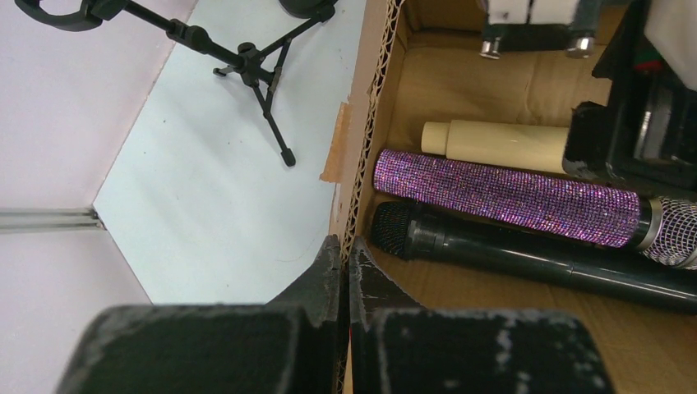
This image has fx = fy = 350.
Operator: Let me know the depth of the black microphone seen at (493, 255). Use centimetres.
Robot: 26.1 centimetres
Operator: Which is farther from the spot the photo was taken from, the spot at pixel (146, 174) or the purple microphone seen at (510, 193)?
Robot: The spot at pixel (146, 174)
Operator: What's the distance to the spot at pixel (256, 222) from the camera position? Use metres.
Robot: 0.474 metres
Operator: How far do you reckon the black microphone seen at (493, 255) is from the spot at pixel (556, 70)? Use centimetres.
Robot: 15.4 centimetres
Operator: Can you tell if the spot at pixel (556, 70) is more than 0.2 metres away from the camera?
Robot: Yes
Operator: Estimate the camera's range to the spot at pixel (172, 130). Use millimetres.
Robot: 559 millimetres
